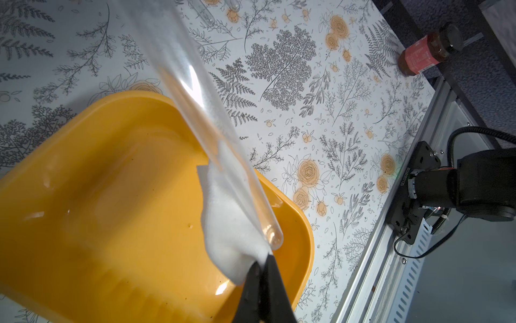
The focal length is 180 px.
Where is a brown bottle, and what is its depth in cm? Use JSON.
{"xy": [430, 51], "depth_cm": 34.6}
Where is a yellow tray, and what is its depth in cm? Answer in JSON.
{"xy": [104, 257], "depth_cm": 17.9}
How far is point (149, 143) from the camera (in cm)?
20.8
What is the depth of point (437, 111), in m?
0.44
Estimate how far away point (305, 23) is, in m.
0.32
